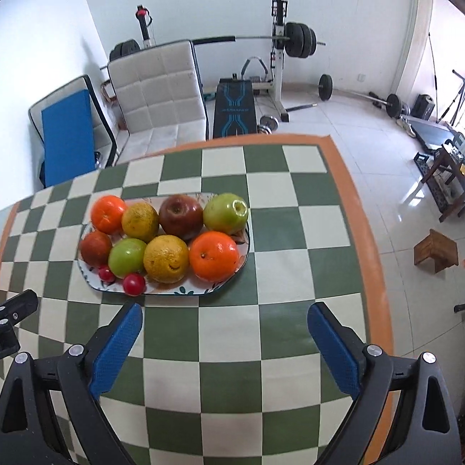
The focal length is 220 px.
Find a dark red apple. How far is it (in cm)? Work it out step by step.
Pixel: (181, 216)
Opposite edges: (159, 217), (202, 217)
Span in pixels = 202 − 159 = 43 px
Actual span ≈ 5.9 cm
Depth = focal length × actual span ÷ span in pixels = 220 × 5.9 ÷ 43 = 30.2 cm
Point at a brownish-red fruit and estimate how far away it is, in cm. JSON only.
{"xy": [96, 248], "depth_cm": 27.6}
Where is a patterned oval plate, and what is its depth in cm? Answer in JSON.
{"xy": [244, 256], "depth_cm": 28.3}
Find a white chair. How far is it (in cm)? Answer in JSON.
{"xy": [157, 96], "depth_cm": 80.4}
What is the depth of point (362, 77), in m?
1.48
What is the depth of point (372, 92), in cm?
160.4
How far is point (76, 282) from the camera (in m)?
0.32
